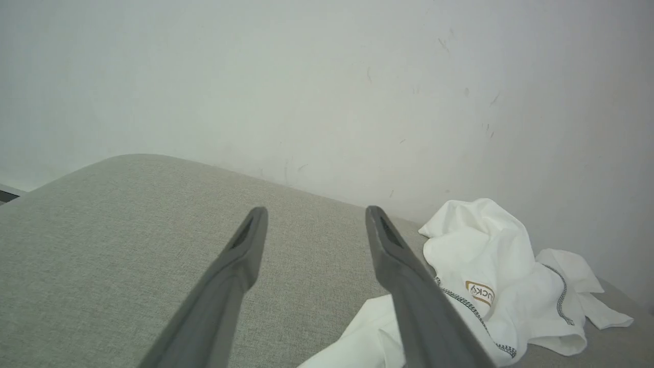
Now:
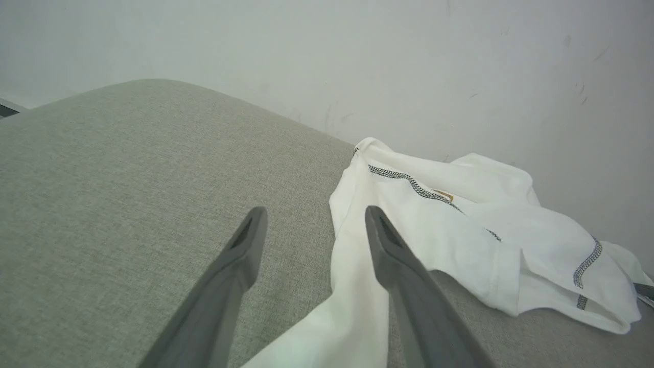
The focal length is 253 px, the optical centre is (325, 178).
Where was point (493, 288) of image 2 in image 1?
hidden
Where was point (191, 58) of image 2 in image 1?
[161, 130]
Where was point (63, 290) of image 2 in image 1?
[71, 340]
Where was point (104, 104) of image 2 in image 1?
[87, 186]
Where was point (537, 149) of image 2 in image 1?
[465, 177]
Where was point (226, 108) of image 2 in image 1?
[193, 176]
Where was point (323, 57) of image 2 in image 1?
[276, 121]
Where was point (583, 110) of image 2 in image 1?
[493, 142]
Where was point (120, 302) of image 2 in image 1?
[114, 343]
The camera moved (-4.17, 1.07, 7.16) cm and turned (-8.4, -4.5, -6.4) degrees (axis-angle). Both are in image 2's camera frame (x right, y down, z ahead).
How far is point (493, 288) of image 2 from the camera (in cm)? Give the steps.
Same point in image 1: hidden, so can't triangulate
Estimated depth: about 17.9 cm
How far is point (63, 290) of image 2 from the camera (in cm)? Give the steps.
Same point in image 1: (71, 340)
Lens distortion: too large to triangulate
Estimated depth: about 12.0 cm
